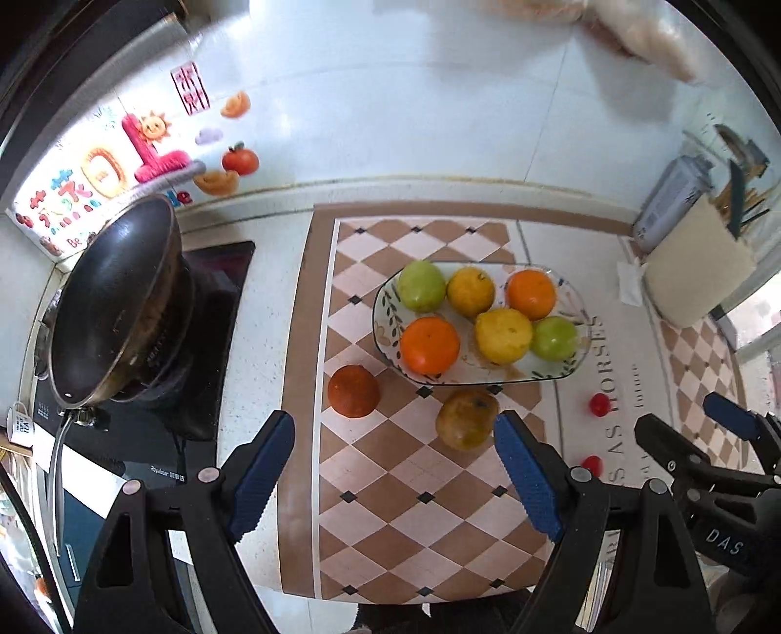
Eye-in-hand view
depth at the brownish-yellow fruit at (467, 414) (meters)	0.26
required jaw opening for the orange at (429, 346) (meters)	0.06
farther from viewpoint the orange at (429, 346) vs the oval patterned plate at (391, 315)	oval patterned plate
